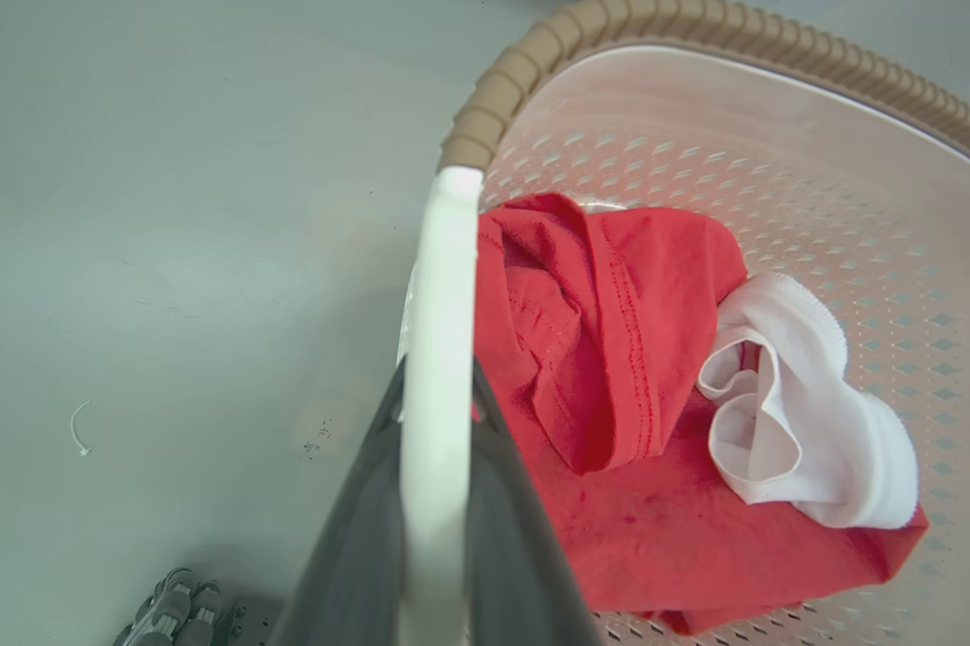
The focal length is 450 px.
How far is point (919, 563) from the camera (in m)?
0.20
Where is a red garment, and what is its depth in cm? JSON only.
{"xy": [610, 366], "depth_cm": 16.6}
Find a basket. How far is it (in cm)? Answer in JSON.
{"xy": [768, 169], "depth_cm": 18.5}
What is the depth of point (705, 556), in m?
0.18
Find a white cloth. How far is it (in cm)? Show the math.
Position in the image: (786, 411)
Edges: (720, 471), (851, 386)
Apparent size = √((851 - 720)² + (471 - 386)²) = 156 px
True size ≈ 5.9 cm
Depth = focal length × true size / apparent size = 450 × 5.9 / 156 = 17.0 cm
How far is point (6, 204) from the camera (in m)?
0.30
